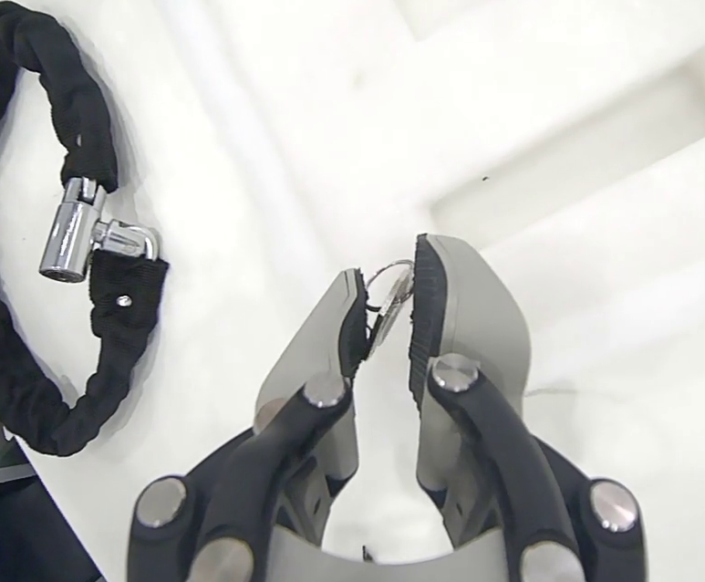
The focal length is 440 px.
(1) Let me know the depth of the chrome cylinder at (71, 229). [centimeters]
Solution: 21.3cm.
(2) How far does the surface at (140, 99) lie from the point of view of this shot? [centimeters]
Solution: 23.1cm.
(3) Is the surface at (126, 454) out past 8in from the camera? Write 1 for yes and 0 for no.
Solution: 1
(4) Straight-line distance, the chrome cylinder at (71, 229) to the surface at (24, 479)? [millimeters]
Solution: 630mm.
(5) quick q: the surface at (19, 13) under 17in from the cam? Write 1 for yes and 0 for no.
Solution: 1
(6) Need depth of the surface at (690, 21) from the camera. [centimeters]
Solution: 11.0cm.
